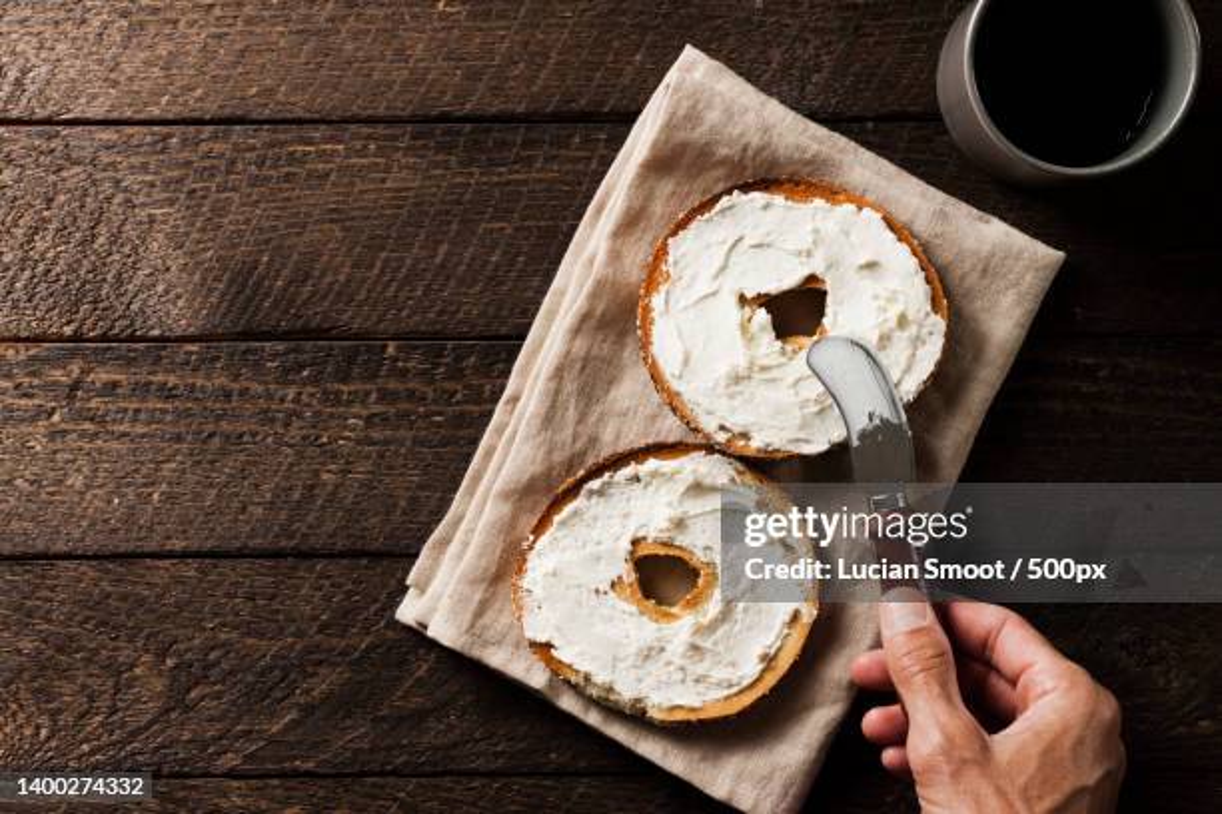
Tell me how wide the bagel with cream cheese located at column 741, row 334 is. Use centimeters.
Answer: About 10.1 cm.
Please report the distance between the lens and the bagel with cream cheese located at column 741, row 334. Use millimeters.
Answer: Roughly 574 mm from the viewpoint.
